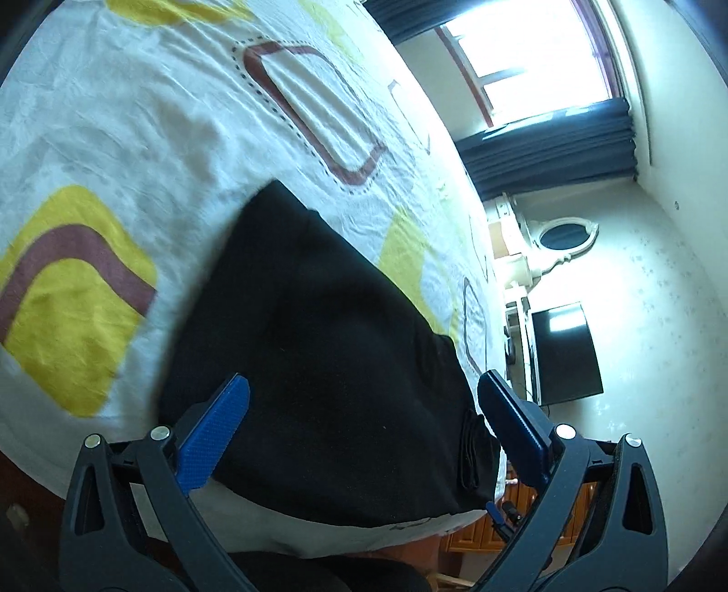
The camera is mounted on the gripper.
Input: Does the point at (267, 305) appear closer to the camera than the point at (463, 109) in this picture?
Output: yes
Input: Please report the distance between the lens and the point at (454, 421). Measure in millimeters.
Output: about 341 millimeters
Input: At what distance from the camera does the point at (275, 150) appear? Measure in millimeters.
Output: about 190 millimeters
